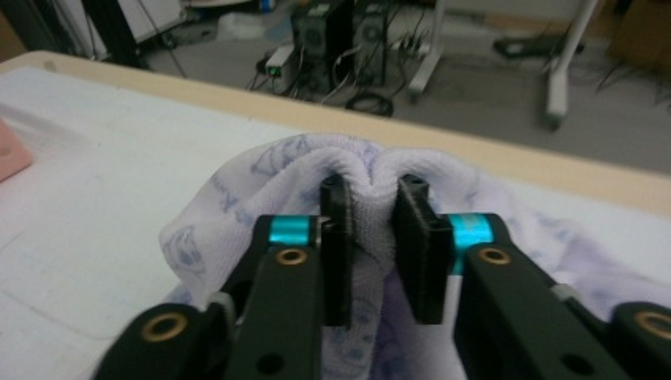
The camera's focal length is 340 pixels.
- Report the depth value at the point at column 549, row 133.
[A] 0.3m
[B] 0.1m
[C] 0.6m
[D] 1.4m
- D
- Checking: how far is the point at column 143, row 35 from my camera right now?
[A] 0.3m
[B] 2.0m
[C] 1.1m
[D] 0.6m
- B
- Depth to the point at column 189, row 94, please.
[A] 0.4m
[B] 0.2m
- A
- Distance of the point at column 236, row 22 from the lens?
[A] 4.3m
[B] 2.4m
[C] 1.3m
[D] 7.7m
- B
- How far does the camera sit from the point at column 225, row 75?
[A] 1.9m
[B] 2.8m
[C] 4.0m
[D] 1.3m
- A
- Measure how far the point at column 481, row 342 and the point at column 225, row 75 are from each other.
[A] 9.8m
[B] 0.9m
[C] 2.0m
[D] 4.5m
- C
